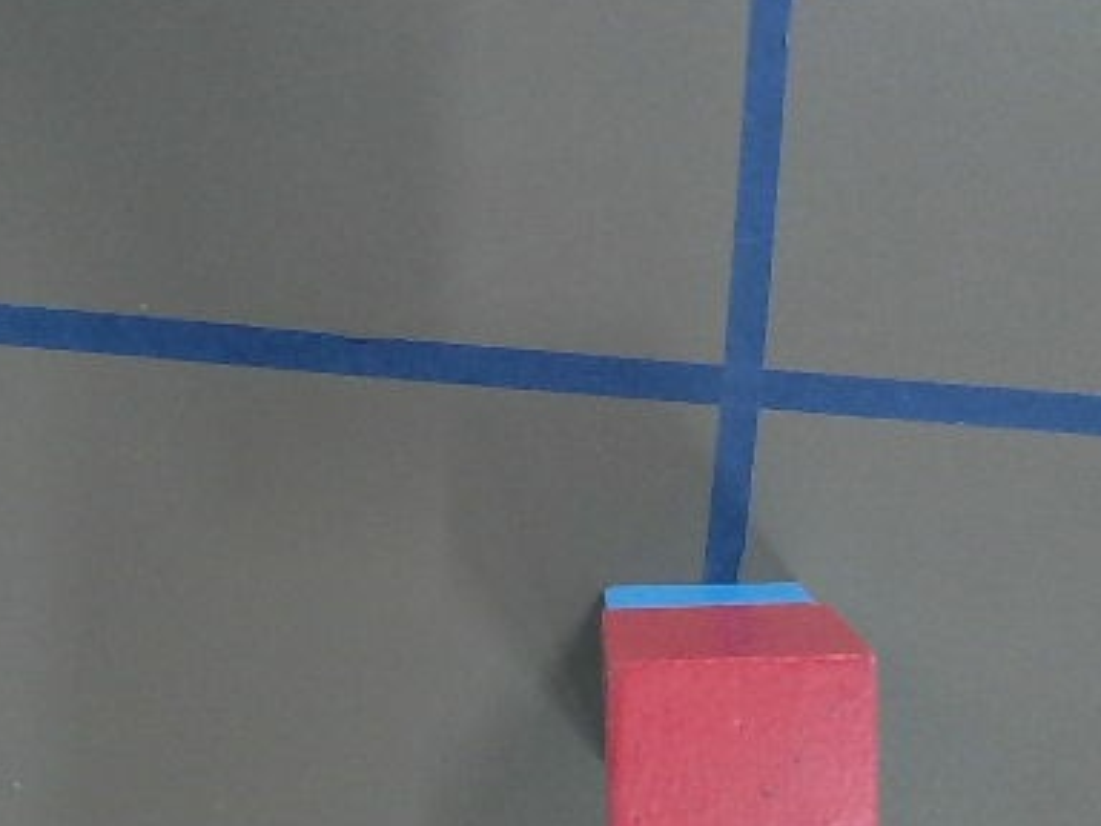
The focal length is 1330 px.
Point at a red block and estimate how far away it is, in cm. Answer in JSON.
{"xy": [741, 704], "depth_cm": 24.6}
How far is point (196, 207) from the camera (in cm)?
32.4
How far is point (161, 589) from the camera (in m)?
0.337
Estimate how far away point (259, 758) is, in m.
0.343
